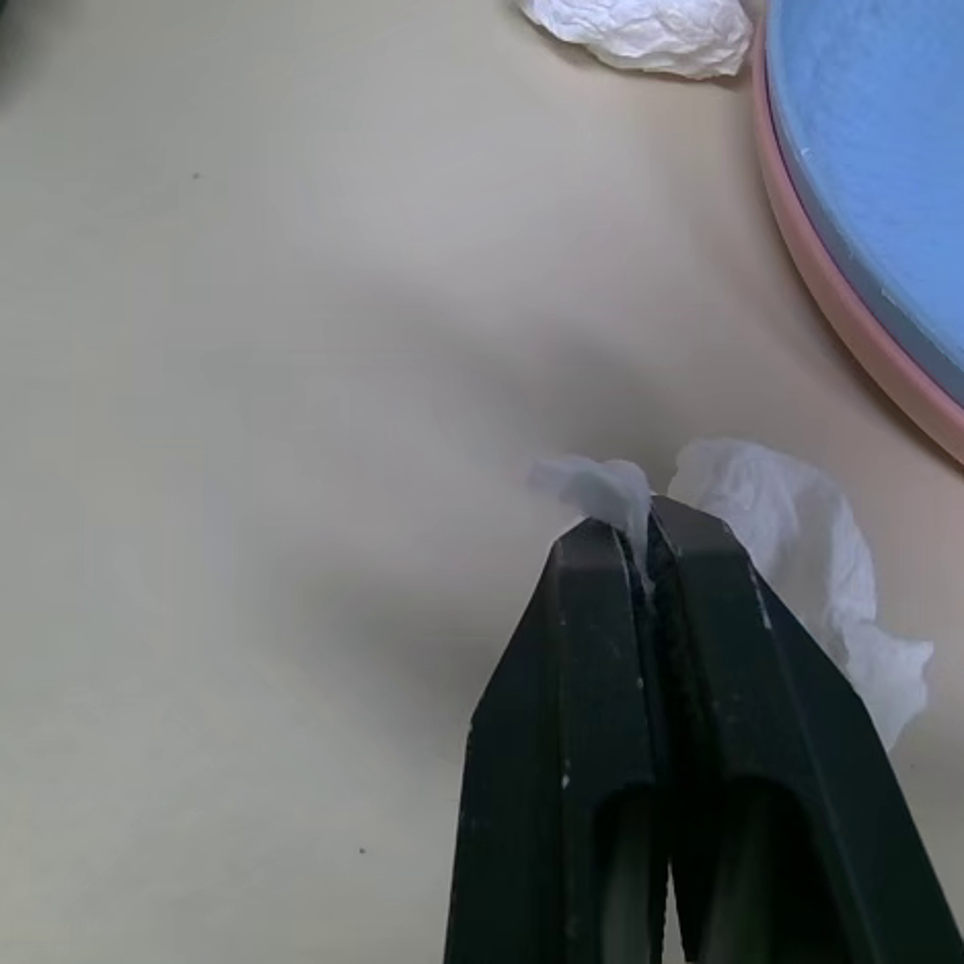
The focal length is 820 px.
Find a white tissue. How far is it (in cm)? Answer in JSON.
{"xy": [695, 40], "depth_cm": 16.6}
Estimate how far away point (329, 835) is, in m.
0.119
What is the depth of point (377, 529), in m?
0.138
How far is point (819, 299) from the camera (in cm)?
15.5
